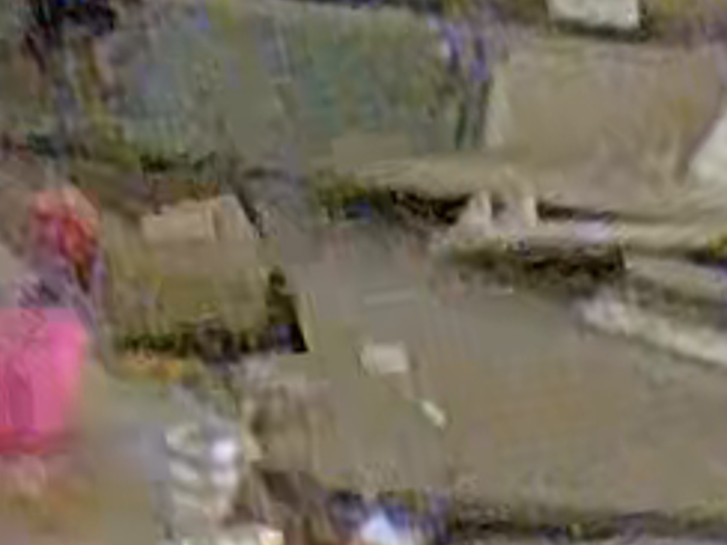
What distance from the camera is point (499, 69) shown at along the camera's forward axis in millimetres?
2130

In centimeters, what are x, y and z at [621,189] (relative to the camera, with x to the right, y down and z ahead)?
(25.0, -8.1, 213.2)

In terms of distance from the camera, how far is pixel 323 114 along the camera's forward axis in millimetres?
2333

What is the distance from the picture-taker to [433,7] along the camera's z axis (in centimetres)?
214.3

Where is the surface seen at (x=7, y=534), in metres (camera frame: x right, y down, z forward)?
(-0.252, 0.185, 1.519)

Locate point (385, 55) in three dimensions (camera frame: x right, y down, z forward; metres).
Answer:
(0.022, -0.217, 2.180)

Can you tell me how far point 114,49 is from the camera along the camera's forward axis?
2140 millimetres

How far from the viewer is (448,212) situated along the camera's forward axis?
1.905 m

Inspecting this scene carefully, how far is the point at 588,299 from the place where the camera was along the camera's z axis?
193.6 cm

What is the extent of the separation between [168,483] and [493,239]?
0.496m

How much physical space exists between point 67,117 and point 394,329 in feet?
1.543

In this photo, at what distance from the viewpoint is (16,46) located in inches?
89.00

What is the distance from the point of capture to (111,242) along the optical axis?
189.3 cm

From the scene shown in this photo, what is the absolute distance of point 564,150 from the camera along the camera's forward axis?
2.172 metres
